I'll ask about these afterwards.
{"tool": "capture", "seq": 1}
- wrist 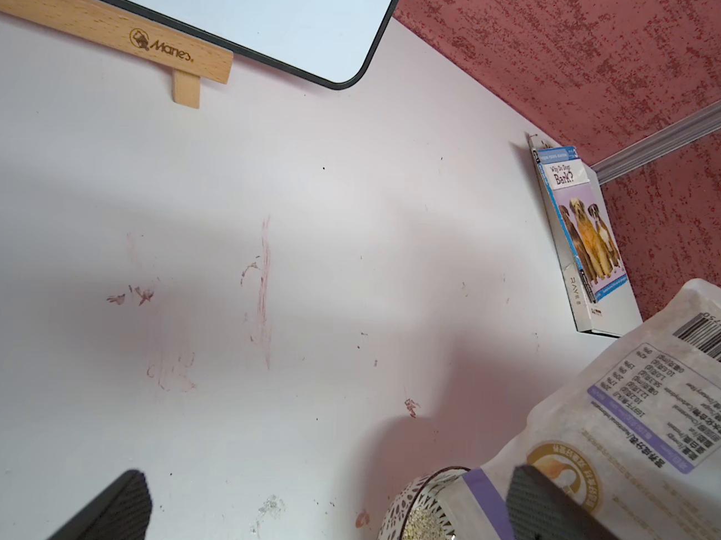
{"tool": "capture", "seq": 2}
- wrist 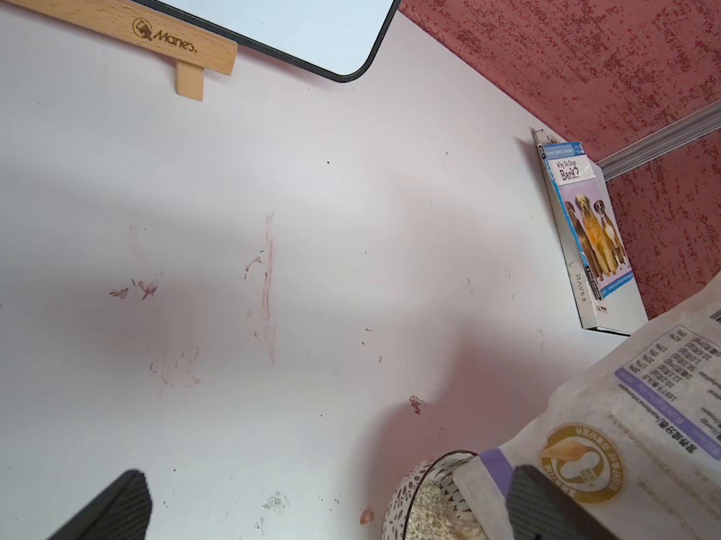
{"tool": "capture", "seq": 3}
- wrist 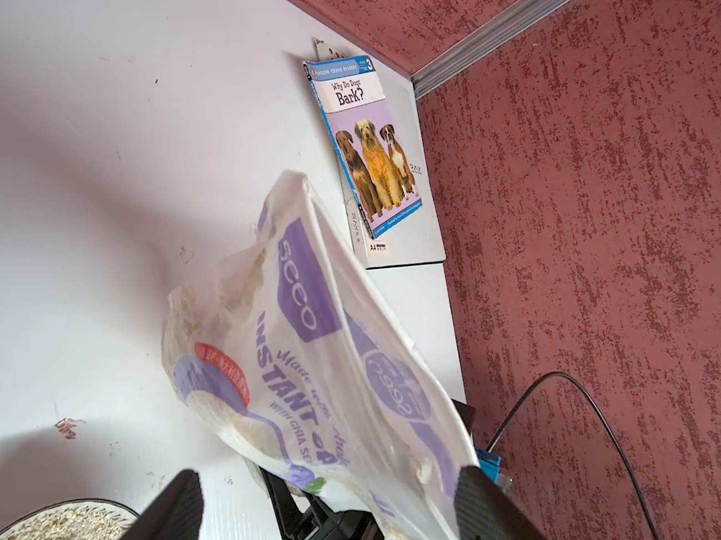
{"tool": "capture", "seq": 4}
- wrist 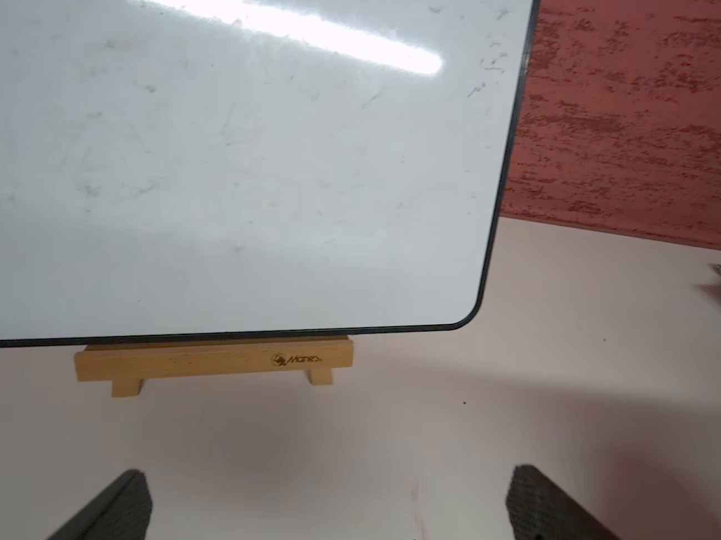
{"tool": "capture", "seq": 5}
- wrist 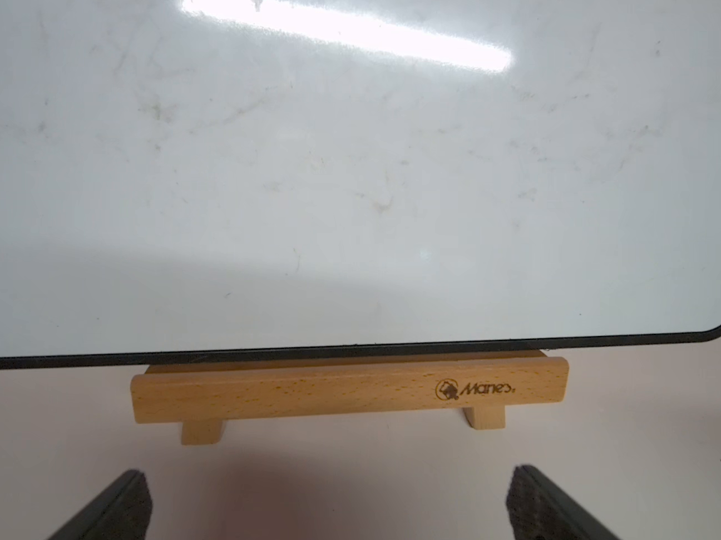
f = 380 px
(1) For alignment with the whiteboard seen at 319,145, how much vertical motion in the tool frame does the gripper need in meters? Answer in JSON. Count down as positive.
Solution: {"down_m": -0.063}
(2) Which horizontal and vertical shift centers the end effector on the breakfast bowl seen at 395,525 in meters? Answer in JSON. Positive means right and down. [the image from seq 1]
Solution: {"right_m": 0.039, "down_m": 0.143}
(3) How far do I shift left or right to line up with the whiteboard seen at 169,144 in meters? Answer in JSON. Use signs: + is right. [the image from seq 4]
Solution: {"right_m": -0.100}
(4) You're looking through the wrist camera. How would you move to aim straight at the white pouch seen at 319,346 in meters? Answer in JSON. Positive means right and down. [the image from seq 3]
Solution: {"right_m": -0.003, "down_m": -0.017}
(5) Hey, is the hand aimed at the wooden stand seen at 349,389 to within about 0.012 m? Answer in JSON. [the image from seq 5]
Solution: {"value": false}
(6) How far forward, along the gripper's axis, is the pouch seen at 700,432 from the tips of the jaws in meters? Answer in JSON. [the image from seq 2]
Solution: {"value_m": 0.072}
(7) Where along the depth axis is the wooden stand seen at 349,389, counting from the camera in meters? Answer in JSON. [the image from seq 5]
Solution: {"value_m": 0.163}
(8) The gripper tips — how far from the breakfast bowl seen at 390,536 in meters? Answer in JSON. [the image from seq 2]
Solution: {"value_m": 0.174}
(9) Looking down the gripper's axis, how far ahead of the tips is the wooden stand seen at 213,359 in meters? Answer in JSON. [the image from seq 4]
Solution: {"value_m": 0.149}
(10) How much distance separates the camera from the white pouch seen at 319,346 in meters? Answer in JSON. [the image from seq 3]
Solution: {"value_m": 0.116}
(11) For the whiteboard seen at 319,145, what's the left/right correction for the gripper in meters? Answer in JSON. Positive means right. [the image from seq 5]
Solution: {"right_m": -0.004}
